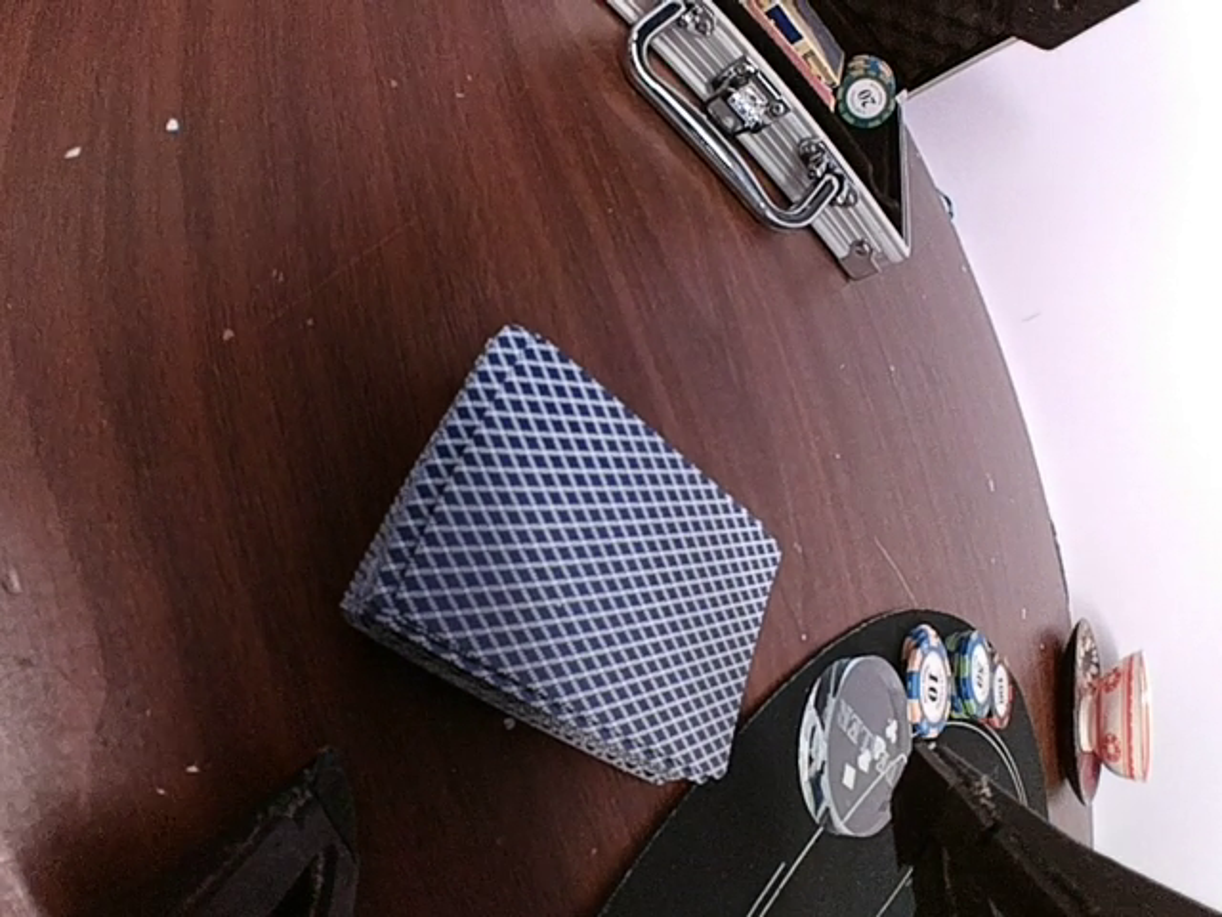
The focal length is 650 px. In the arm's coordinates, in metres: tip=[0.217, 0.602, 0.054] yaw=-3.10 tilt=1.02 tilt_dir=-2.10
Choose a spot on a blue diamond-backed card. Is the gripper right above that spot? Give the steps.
Blue diamond-backed card: pixel (558, 564)
Where the gripper would land: (516, 779)
Gap right in the image ≈ -0.002 m
Gap up in the image ≈ 0.042 m
Image right, in the arm's axes = (cos(yaw), sin(yaw)) = (cos(-3.10), sin(-3.10)) = (-0.999, -0.042)
Image up, in the arm's axes = (-sin(yaw), cos(yaw)) = (0.042, -0.999)
Move = gap right × image right + gap up × image up = -0.002 × (-0.999, -0.042) + 0.042 × (0.042, -0.999) = (0.004, -0.042) m
Goal = tip + move = (0.217, 0.602) + (0.004, -0.042) = (0.221, 0.560) m
Distance to move = √(0.004² + (-0.042)²) = 0.042 m
Lined up (within 0.02 m)? 0.042 ≥ 0.02, so no
